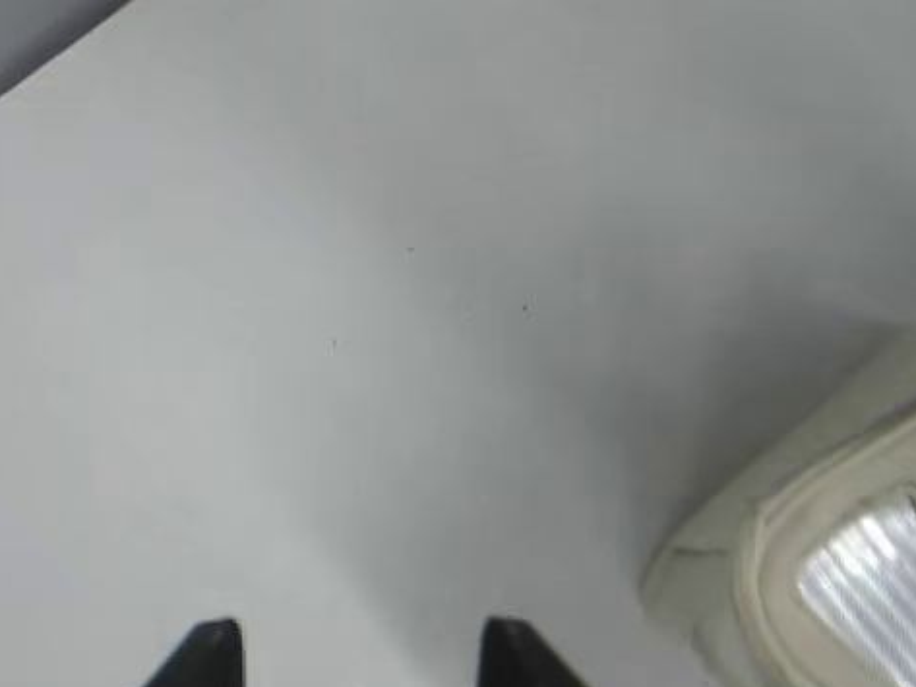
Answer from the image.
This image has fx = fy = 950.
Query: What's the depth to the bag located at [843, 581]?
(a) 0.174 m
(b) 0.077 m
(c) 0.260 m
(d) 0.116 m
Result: (c) 0.260 m
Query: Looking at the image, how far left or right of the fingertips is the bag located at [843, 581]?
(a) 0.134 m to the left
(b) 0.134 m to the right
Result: (b) 0.134 m to the right
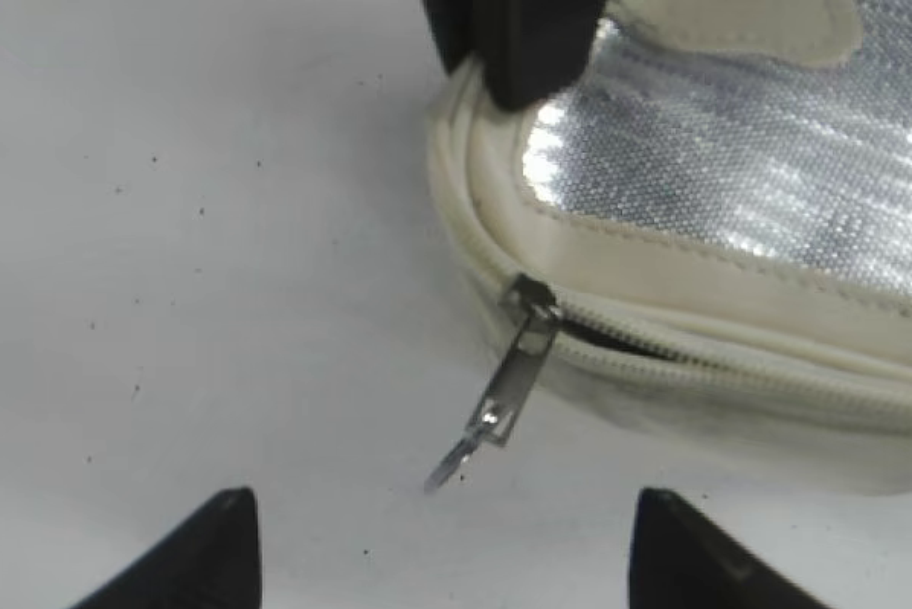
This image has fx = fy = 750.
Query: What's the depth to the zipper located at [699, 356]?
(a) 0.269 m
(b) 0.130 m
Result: (b) 0.130 m
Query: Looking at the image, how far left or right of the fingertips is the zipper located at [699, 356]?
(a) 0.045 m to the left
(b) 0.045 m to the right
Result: (b) 0.045 m to the right
